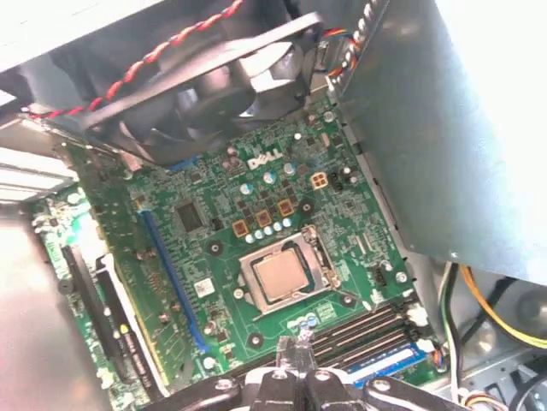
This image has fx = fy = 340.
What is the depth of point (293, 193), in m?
0.255
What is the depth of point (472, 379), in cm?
25.5
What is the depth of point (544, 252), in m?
0.117
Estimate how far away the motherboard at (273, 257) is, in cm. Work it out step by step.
Physical size ≈ 22.7 cm
Edge pixels: (89, 291), (391, 236)
Apparent size = √((391 - 89)² + (291 - 236)²) = 307 px
Distance from the camera = focal length · physical size / apparent size = 340 · 22.7 / 307 = 25.1 cm
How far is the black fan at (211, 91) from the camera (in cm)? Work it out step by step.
Physical size ≈ 9.8 cm
Edge pixels: (121, 147), (320, 25)
Apparent size = √((320 - 121)² + (147 - 25)²) = 233 px
Distance from the camera = focal length · physical size / apparent size = 340 · 9.8 / 233 = 14.3 cm
